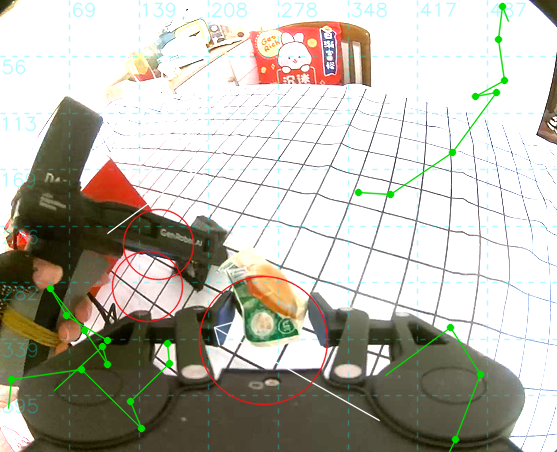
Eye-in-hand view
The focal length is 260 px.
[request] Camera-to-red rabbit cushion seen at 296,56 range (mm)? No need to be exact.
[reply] 790
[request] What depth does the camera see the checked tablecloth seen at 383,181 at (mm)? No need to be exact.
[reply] 275
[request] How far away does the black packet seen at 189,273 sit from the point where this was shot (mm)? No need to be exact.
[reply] 259
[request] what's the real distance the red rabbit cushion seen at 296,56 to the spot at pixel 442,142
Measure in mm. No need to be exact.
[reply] 754
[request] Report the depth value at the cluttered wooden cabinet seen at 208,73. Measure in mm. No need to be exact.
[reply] 695
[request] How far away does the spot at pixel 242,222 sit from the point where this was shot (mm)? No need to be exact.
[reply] 289
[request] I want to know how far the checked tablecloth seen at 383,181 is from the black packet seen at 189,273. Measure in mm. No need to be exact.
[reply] 238
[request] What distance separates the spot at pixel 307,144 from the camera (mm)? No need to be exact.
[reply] 340
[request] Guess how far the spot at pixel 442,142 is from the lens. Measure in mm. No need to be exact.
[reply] 288
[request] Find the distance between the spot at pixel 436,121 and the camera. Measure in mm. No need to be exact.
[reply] 315
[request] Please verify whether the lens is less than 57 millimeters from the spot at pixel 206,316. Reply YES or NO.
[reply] NO.
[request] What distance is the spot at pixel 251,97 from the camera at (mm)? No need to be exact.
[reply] 467
